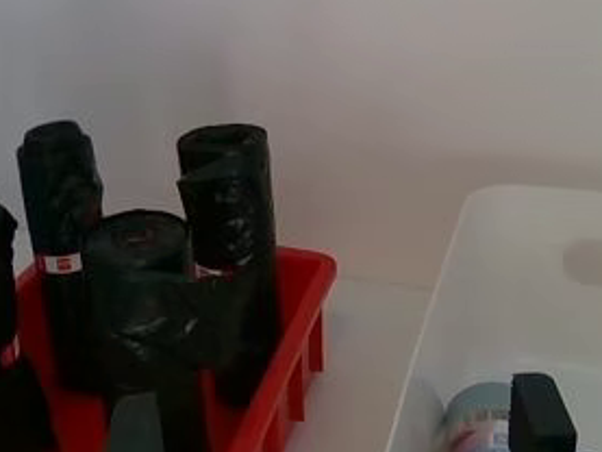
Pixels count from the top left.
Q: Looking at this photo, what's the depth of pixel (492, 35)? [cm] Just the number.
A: 52.0
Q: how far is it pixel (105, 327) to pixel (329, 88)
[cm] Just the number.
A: 27.7
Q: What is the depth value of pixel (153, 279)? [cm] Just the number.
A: 33.3
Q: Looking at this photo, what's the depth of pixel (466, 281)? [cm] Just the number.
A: 48.3
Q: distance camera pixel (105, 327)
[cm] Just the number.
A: 34.4
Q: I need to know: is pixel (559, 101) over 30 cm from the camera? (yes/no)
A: Yes.
